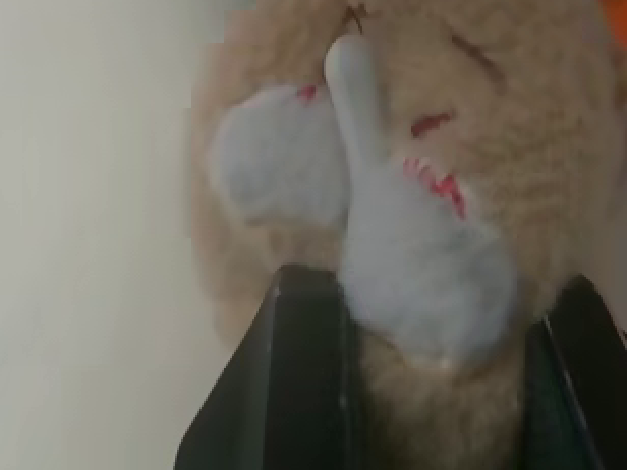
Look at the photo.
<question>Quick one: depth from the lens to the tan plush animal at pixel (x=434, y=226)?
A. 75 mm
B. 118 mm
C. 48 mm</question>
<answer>A. 75 mm</answer>
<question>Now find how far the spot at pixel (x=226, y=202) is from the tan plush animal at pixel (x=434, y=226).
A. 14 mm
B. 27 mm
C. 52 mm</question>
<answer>B. 27 mm</answer>
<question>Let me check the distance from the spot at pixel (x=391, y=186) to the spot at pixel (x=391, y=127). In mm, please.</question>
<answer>7 mm</answer>
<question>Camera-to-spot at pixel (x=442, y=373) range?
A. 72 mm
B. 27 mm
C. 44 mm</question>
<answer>A. 72 mm</answer>
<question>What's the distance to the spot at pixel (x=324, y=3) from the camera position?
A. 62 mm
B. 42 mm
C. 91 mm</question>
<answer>C. 91 mm</answer>
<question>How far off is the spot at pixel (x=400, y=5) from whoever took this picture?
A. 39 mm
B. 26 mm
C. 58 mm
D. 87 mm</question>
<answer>D. 87 mm</answer>
